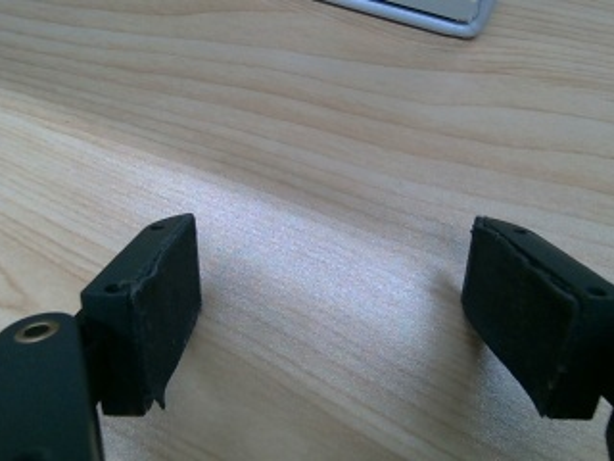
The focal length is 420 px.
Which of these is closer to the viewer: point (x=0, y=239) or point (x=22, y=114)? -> point (x=0, y=239)
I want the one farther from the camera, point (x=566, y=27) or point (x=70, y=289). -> point (x=566, y=27)
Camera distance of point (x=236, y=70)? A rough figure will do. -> 144 mm
